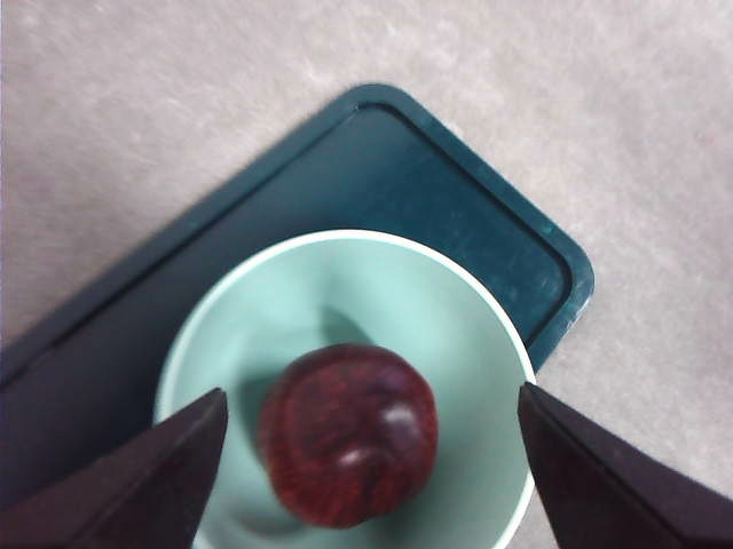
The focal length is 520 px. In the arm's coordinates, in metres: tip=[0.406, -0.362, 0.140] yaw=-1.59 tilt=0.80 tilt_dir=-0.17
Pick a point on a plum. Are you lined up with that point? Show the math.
Plum: pixel (349, 435)
Spot straight below the gripper: (358, 427)
Error right in the image: about -0.003 m
Error up in the image: about -0.002 m
Image right, in the arm's axes = (cos(yaw), sin(yaw)) = (cos(-1.59), sin(-1.59)) = (-0.019, -1.000)
Image up, in the arm's axes = (-sin(yaw), cos(yaw)) = (1.000, -0.019)
Move = error right * image right + error up * image up = -0.003 * (-0.019, -1.000) + (-0.002) * (1.000, -0.019) = (-0.002, 0.003) m
Goal = tip + move = (0.406, -0.362) + (-0.002, 0.003) = (0.404, -0.359) m
Distance to move = sqrt((-0.002)^2 + 0.003^2) = 0.004 m
Lined up (within 0.02 m)? 0.004 < 0.02, so yes
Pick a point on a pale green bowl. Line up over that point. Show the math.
Pale green bowl: pixel (458, 297)
Spot straight below the gripper: (358, 427)
Error right in the image: about 0.039 m
Error up in the image: about 0.050 m
Image right, in the arm's axes = (cos(yaw), sin(yaw)) = (cos(-1.59), sin(-1.59)) = (-0.019, -1.000)
Image up, in the arm's axes = (-sin(yaw), cos(yaw)) = (1.000, -0.019)
Move = error right * image right + error up * image up = 0.039 * (-0.019, -1.000) + 0.050 * (1.000, -0.019) = (0.049, -0.040) m
Goal = tip + move = (0.406, -0.362) + (0.049, -0.040) = (0.455, -0.402) m
Distance to move = sqrt(0.049^2 + (-0.040)^2) = 0.063 m
Lined up to begin with (within 0.02 m)? 0.063 >= 0.02, so no
